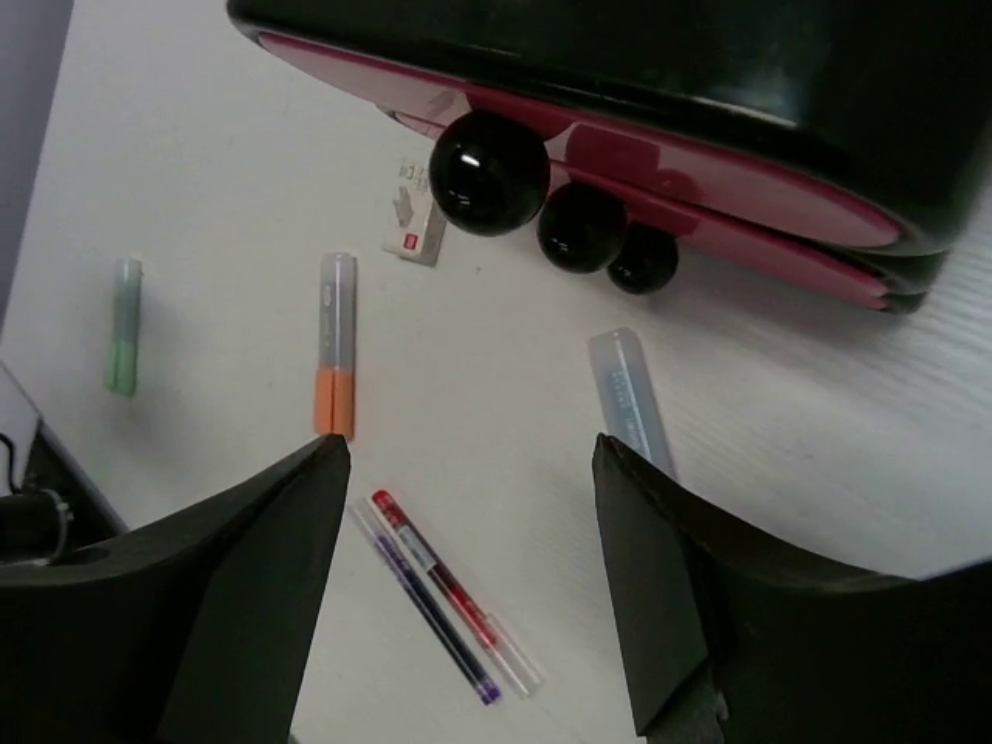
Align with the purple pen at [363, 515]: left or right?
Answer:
Looks like left.
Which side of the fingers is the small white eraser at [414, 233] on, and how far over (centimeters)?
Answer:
Maybe 4.1 cm left.
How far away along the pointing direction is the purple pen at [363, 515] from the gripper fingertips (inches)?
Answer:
About 3.7 in, forward only.
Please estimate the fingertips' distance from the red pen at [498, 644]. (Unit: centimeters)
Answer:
Around 21.6 cm, I'd say.
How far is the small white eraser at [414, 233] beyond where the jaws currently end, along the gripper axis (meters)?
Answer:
Something like 0.198 m.
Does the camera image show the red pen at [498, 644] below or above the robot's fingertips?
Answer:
The red pen at [498, 644] appears below the robot's fingertips in the camera image.
